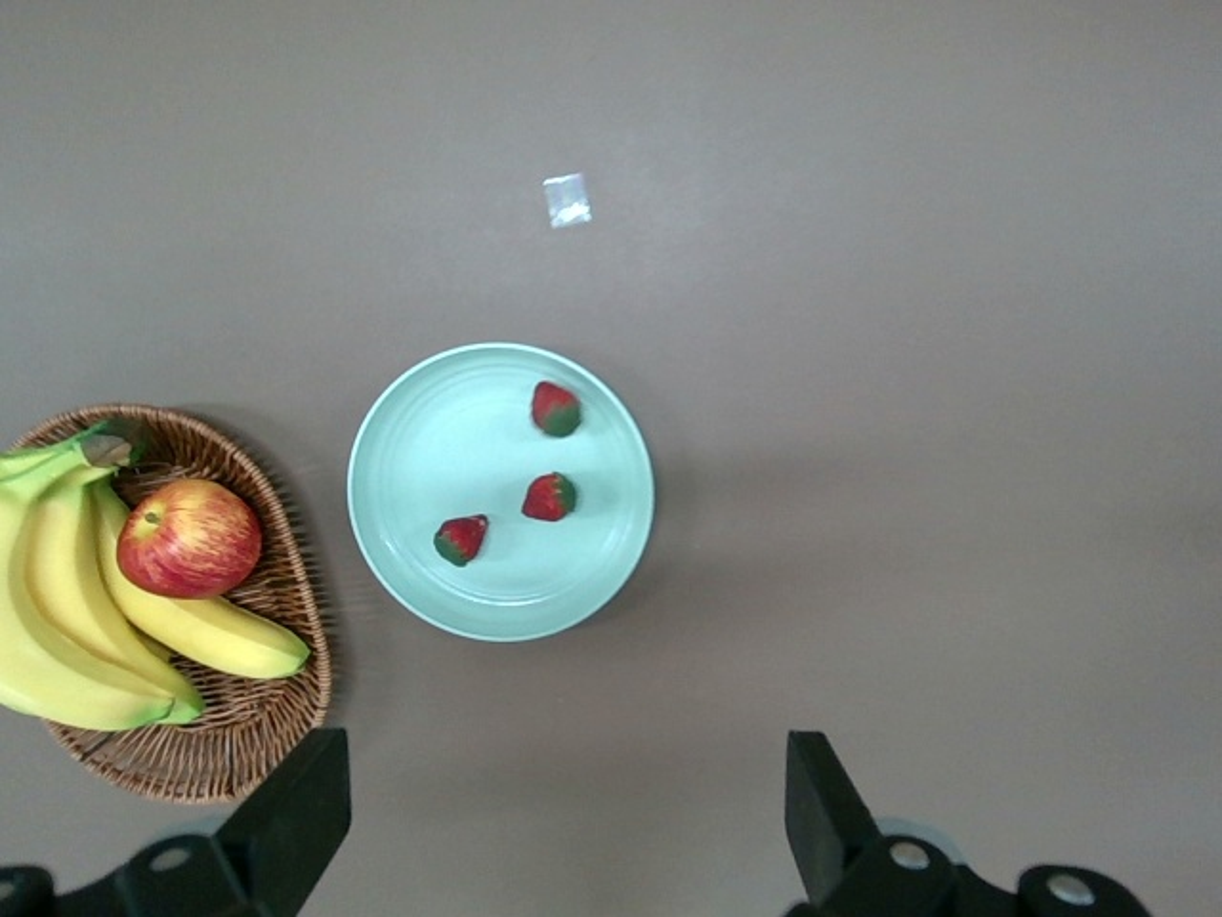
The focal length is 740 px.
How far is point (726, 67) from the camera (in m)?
0.450
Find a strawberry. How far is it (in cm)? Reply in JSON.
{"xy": [548, 501], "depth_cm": 46.2}
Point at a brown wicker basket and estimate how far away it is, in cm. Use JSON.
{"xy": [214, 759], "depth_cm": 51.4}
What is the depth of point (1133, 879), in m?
0.550
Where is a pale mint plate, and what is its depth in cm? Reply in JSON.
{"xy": [447, 447], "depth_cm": 48.8}
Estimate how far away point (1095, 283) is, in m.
0.472
